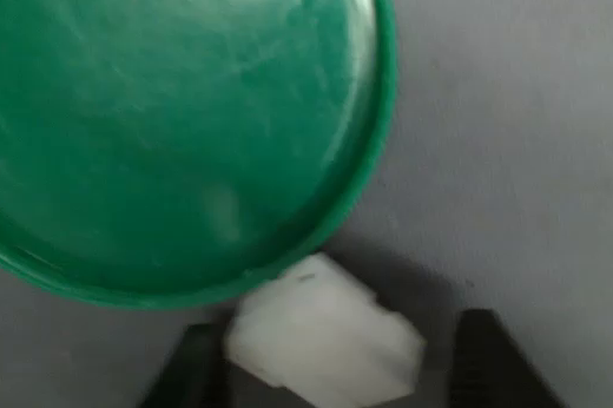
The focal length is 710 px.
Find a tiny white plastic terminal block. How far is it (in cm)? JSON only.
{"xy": [310, 334], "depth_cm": 11.9}
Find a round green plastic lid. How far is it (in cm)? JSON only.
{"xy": [166, 63], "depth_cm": 12.3}
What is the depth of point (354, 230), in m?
0.13
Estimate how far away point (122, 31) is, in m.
0.12
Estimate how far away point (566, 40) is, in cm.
11.9
